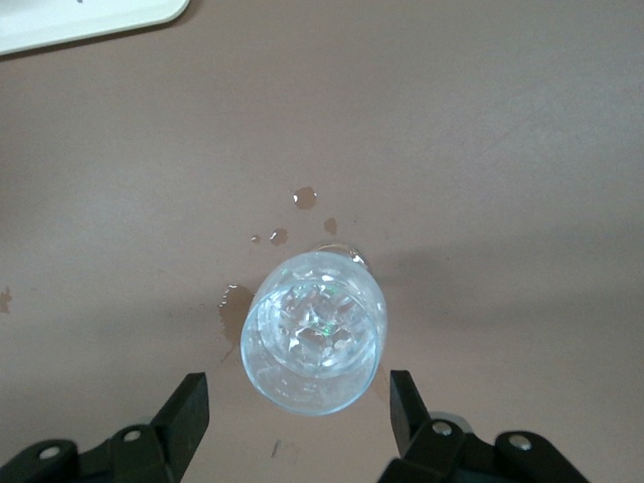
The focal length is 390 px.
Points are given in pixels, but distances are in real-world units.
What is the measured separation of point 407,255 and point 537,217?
12.2 cm

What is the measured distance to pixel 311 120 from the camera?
1.192 ft

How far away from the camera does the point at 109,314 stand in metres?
0.396

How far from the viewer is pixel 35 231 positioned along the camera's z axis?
397mm

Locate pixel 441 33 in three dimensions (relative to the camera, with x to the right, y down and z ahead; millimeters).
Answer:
(105, -188, 347)

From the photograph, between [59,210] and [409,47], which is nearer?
[409,47]

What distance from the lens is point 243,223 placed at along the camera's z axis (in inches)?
14.82

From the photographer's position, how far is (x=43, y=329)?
40.4cm

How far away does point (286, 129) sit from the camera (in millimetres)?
366

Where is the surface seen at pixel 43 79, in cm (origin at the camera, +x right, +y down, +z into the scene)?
(-27.9, -16.2, 38.4)

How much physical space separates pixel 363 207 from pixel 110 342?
0.961 ft

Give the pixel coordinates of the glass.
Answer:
[314,337]

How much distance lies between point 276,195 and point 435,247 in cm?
15.7

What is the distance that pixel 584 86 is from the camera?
0.340 meters

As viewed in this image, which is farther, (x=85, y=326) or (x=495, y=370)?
(x=85, y=326)

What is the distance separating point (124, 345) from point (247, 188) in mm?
206

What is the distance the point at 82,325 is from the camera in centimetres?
40.0

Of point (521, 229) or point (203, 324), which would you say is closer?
point (521, 229)
